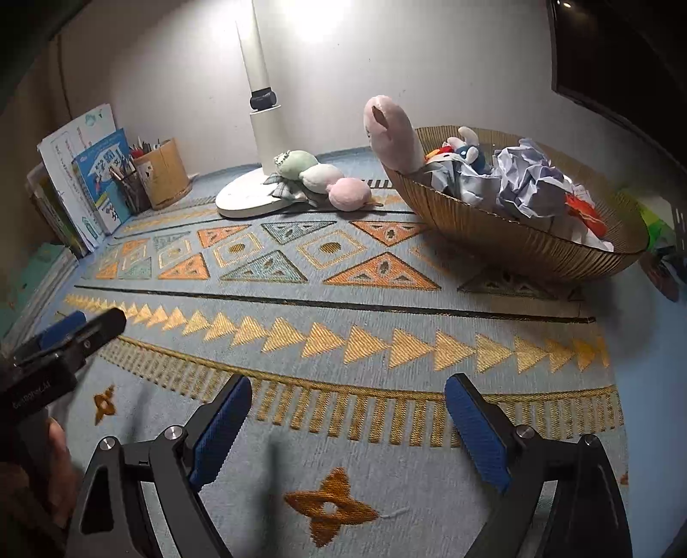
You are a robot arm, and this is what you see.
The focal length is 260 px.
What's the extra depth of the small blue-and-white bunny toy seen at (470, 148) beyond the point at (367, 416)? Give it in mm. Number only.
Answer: 55
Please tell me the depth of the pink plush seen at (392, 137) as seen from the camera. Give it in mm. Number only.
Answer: 133
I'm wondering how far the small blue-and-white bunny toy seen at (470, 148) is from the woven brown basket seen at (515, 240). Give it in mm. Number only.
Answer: 124
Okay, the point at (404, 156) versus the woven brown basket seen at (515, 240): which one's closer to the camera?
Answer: woven brown basket seen at (515, 240)
